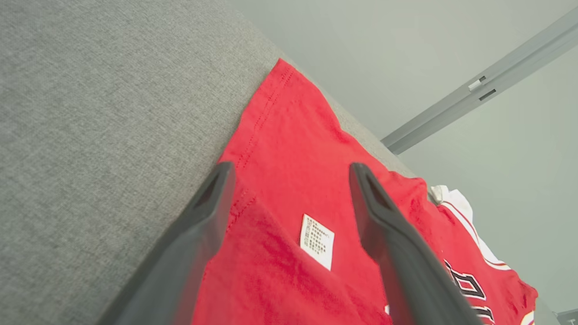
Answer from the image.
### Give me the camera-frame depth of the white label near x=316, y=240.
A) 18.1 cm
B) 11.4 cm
A

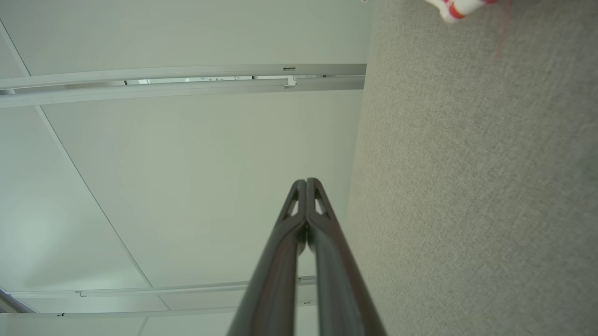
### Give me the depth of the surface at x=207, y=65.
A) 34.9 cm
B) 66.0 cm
B

